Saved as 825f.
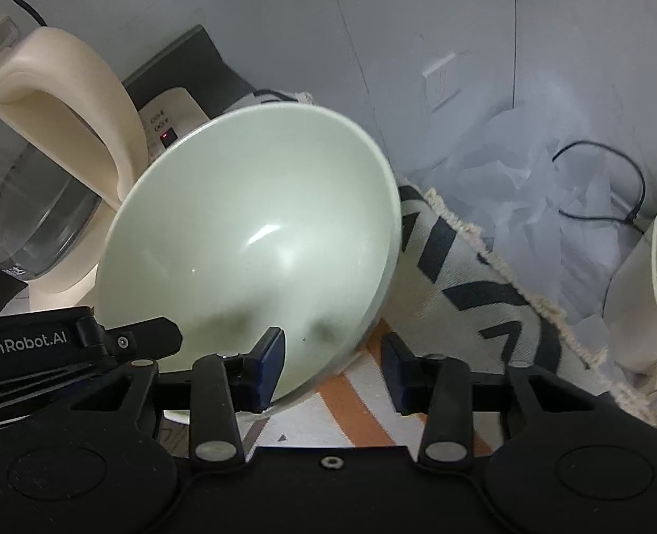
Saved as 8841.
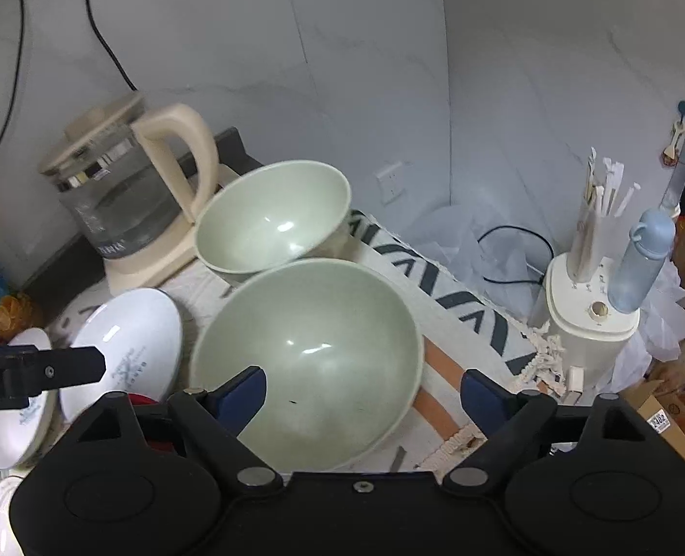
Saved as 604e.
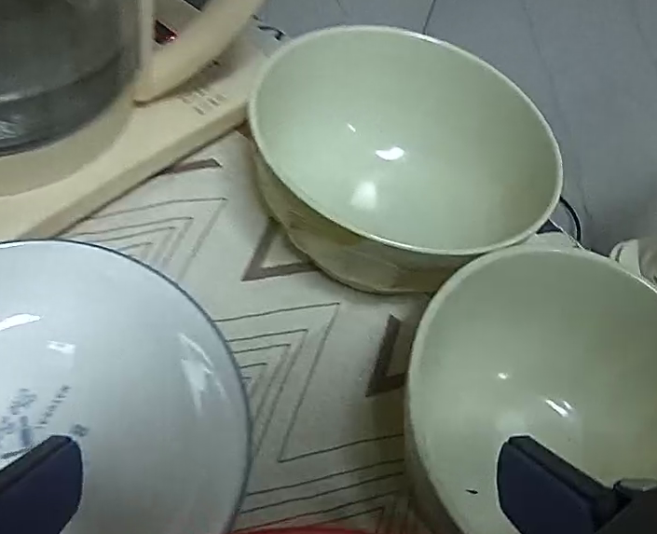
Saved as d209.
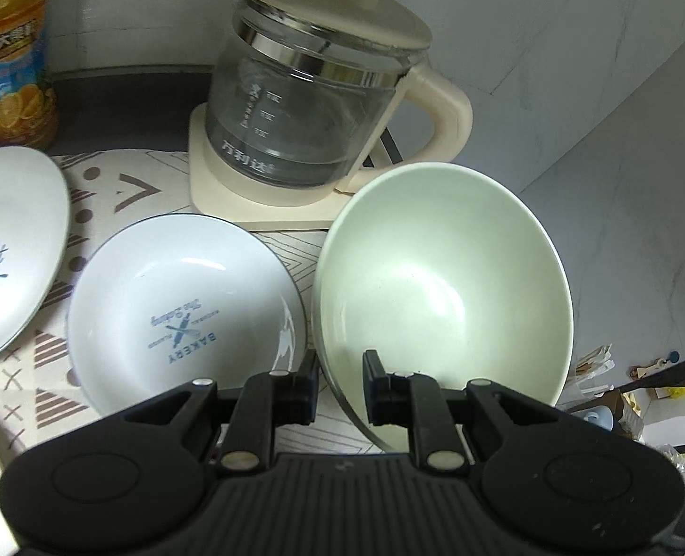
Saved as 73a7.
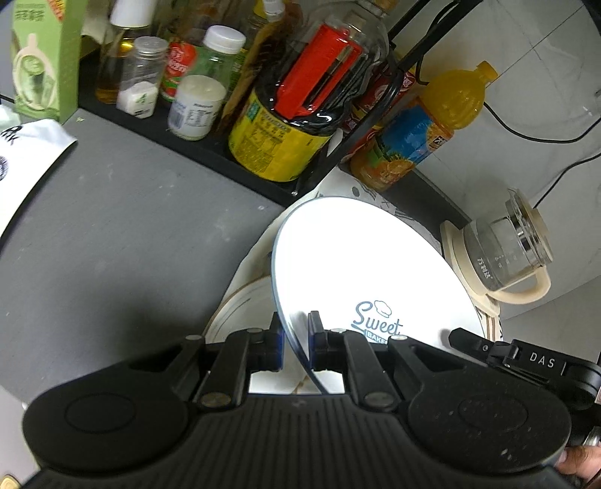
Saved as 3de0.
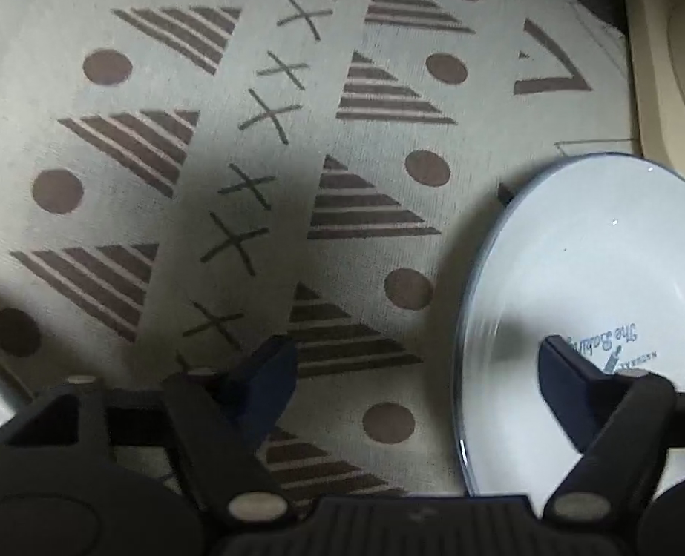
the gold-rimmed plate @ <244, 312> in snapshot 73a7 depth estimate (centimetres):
22.1
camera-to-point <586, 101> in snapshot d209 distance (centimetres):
51.7
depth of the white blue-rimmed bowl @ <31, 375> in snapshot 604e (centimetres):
27.1
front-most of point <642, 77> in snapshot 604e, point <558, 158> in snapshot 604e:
point <558, 158> in snapshot 604e
